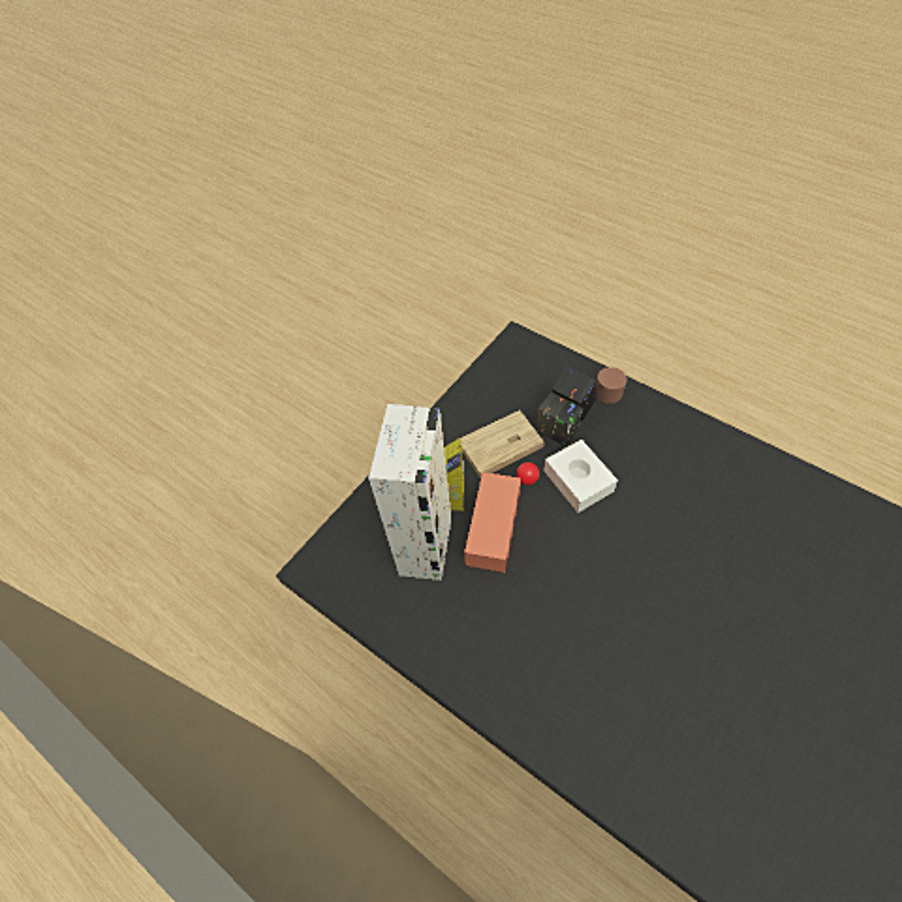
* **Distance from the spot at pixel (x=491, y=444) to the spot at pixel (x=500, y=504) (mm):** 117 millimeters
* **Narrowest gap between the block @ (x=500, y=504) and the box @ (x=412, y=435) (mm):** 28 millimeters
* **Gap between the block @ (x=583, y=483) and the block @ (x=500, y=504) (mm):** 50 millimeters
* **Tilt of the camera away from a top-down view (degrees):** 34°
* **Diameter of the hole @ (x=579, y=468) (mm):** 31 millimeters
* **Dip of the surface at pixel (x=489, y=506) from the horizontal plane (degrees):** 0°
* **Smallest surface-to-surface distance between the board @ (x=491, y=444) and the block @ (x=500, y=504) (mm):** 15 millimeters
